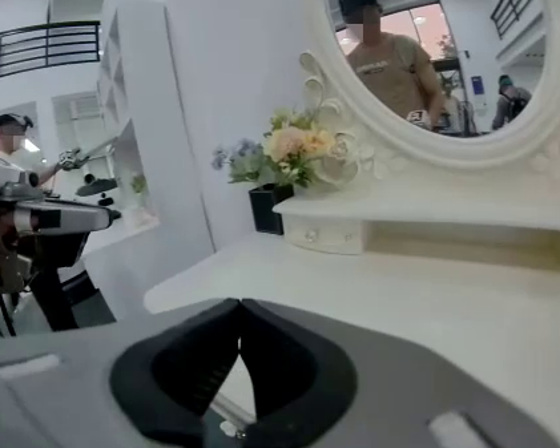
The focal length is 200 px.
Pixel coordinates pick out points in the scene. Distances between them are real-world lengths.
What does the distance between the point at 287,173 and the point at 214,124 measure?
0.518 metres

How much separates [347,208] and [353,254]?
3.67 inches

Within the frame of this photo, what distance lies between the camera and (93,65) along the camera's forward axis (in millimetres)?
1587

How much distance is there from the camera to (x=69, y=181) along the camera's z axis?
5.799 ft

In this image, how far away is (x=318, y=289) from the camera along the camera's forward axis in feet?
1.070

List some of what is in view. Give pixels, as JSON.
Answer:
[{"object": "oval mirror", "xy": [439, 20]}]

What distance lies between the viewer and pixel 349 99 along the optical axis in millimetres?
370

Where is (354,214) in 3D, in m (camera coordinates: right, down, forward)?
(0.128, -0.014, 0.346)

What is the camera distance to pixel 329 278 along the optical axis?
34.5cm

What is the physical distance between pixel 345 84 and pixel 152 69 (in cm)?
91.5

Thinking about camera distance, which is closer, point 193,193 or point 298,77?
point 298,77

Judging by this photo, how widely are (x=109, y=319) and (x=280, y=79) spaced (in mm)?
1978

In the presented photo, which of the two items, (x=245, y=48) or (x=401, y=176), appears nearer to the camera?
(x=401, y=176)

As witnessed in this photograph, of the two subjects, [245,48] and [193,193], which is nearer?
[245,48]

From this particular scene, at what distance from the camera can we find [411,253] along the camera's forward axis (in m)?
0.361

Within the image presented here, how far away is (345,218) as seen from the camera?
0.355m

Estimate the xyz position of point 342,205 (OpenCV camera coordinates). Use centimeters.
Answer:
(12.1, -3.4, 39.0)

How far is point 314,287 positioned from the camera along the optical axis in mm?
330
